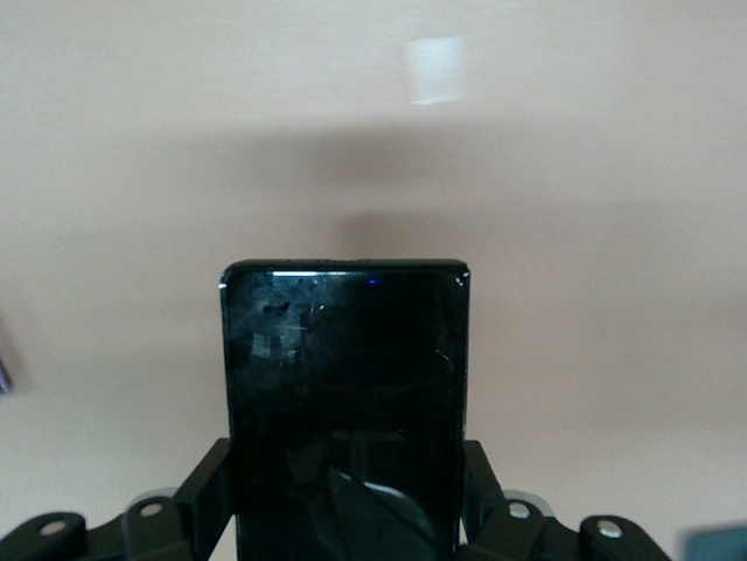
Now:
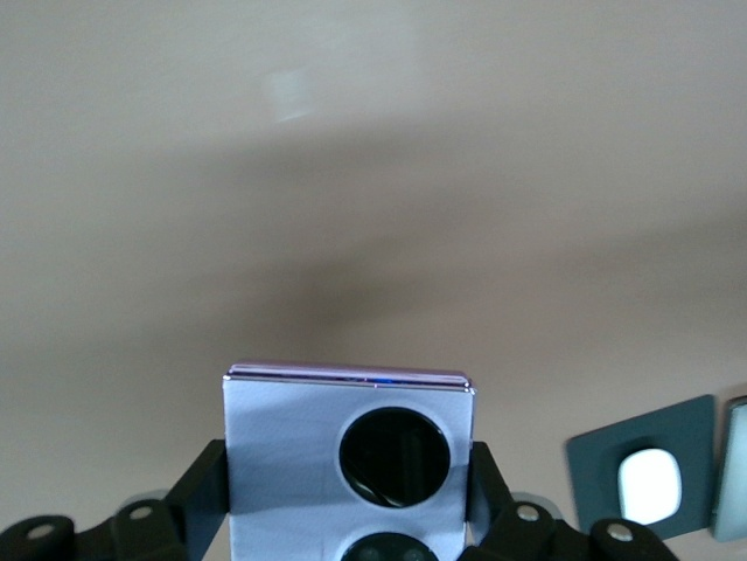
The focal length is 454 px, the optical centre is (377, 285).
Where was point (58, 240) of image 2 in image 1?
[108, 225]
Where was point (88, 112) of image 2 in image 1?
[164, 71]
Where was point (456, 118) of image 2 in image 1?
[627, 126]
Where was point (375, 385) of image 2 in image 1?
moved
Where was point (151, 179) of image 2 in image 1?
[229, 163]
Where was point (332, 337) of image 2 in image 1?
hidden
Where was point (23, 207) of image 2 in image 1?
[73, 181]
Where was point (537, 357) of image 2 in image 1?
[660, 430]
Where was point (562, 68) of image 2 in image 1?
out of view
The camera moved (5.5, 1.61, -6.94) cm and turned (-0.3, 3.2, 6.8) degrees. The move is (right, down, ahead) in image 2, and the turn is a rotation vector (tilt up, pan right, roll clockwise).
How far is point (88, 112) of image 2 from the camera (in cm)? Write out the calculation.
In image 1: (164, 71)
Lens distortion: small
Corrected for the turn = (164, 71) rotated by (0.3, -3.2, -6.8) degrees = (107, 91)
Parallax in y = 91 - 112 = -21 px
Pixels from centre = 91 - 285 = -194 px
Depth = (focal length · move down - pixels from centre · move ahead) / parallax = (454 · 1.61 - (-194) · (-6.94)) / (-21) = (730.94 - 1346.36) / (-21) = -615.42 / (-21) = 29.3 cm
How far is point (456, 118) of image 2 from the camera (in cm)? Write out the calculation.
In image 1: (627, 126)
Lens distortion: small
Corrected for the turn = (627, 126) rotated by (0.3, -3.2, -6.8) degrees = (575, 101)
Parallax in x = 575 - 456 = 119 px
Pixels from centre = 575 - 377 = 198 px
Depth = (focal length · move right - pixels from centre · move ahead) / parallax = (454 · 5.5 - 198 · (-6.94)) / 119 = (2497 - (-1374.12)) / 119 = 3871.12 / 119 = 32.5 cm
